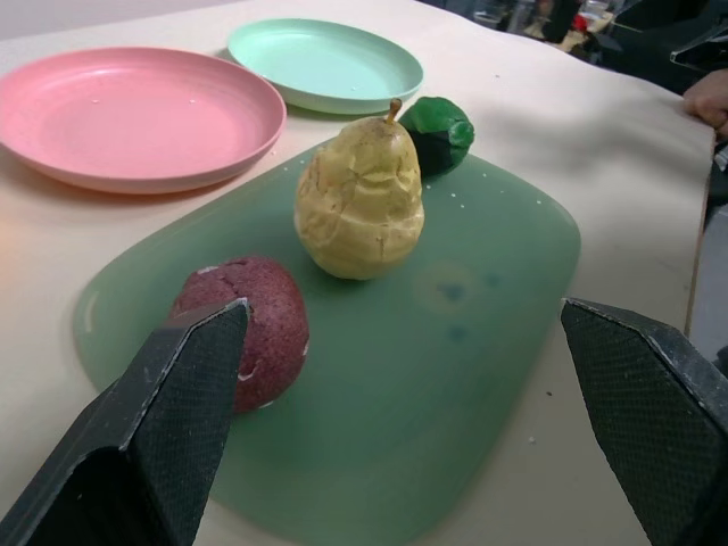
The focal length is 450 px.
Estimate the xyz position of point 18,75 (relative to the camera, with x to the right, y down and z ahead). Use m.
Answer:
(-0.237, -0.137, 0.304)

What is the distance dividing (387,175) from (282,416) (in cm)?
11.3

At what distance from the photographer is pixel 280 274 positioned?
0.575 feet

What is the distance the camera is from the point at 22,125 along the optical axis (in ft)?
0.945

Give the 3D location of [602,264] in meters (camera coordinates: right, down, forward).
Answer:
(0.162, -0.007, 0.304)

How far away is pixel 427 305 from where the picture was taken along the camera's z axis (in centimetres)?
24.7

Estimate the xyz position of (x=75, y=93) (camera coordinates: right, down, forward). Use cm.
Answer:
(-21.6, -13.5, 33.1)

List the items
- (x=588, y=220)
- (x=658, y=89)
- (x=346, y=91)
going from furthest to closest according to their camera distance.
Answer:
(x=658, y=89), (x=346, y=91), (x=588, y=220)

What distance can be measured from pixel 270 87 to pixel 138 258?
18.9 centimetres

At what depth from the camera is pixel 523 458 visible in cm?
19.2

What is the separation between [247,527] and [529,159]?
0.363 m

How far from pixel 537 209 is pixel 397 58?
0.255m

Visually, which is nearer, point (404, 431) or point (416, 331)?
point (404, 431)

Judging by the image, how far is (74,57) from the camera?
0.337m

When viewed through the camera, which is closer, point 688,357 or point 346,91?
point 688,357

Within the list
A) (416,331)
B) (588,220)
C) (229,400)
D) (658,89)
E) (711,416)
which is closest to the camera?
(711,416)

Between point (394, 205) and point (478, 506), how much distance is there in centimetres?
13.1

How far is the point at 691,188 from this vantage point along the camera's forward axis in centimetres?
42.0

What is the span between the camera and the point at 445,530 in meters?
0.166

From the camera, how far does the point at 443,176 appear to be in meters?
0.345

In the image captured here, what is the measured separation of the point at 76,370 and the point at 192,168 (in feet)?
0.517

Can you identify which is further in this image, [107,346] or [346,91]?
[346,91]

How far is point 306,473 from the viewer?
0.170 meters
